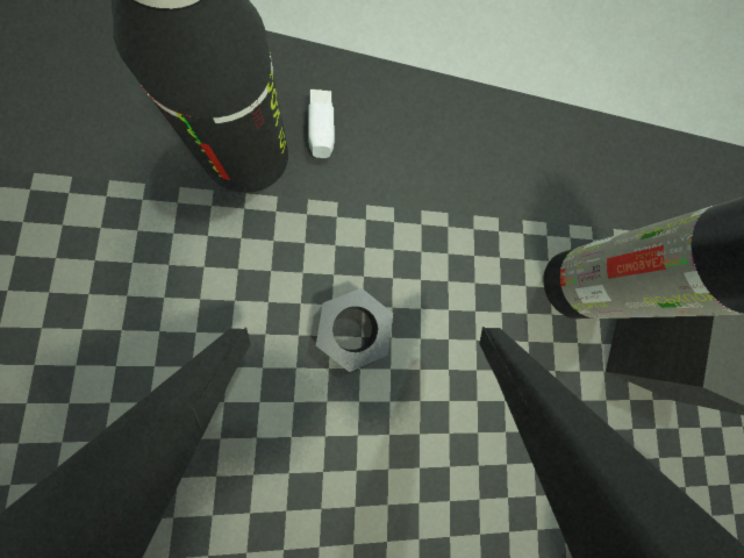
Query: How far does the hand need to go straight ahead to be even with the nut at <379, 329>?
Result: About 26 millimetres
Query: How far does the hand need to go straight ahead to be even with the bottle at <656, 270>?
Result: About 18 millimetres
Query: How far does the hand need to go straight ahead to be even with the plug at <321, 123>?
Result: About 92 millimetres
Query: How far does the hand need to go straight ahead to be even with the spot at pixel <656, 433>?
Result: About 31 millimetres
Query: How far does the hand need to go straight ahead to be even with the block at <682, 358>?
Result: About 23 millimetres
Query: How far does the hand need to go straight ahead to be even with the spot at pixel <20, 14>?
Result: About 117 millimetres
